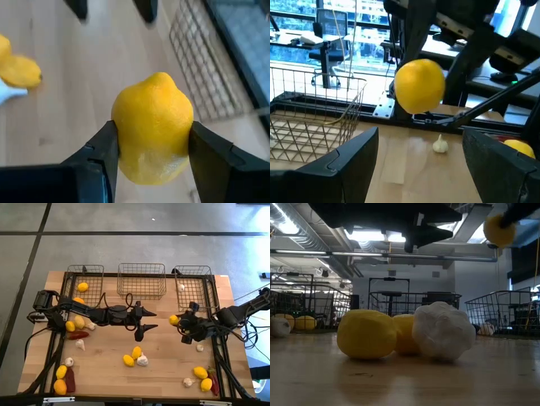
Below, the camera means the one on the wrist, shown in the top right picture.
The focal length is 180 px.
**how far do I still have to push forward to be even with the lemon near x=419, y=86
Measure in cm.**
About 5.7 cm

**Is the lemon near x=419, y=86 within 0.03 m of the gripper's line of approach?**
Yes

